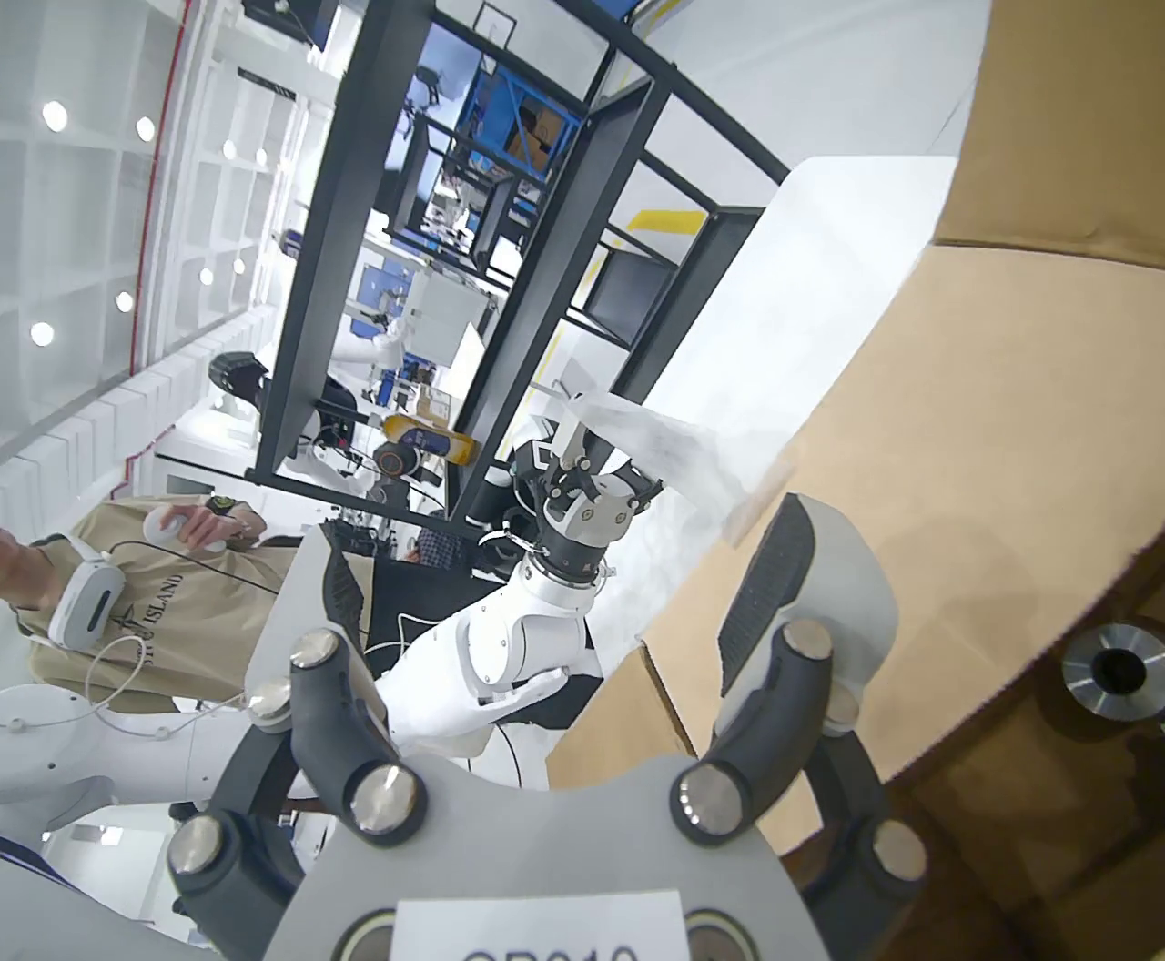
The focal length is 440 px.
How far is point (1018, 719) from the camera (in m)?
0.21
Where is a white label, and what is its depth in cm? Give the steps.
Position in the image: (601, 925)
Opposite edges: (395, 925), (684, 925)
Span in pixels = 684 - 395 = 289 px
Actual span ≈ 3.5 cm
Distance = focal length · actual span / span in pixels = 440 · 3.5 / 289 = 5.3 cm
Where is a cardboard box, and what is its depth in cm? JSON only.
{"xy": [988, 441], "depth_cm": 13.2}
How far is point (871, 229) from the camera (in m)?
0.37
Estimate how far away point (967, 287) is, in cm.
14.6
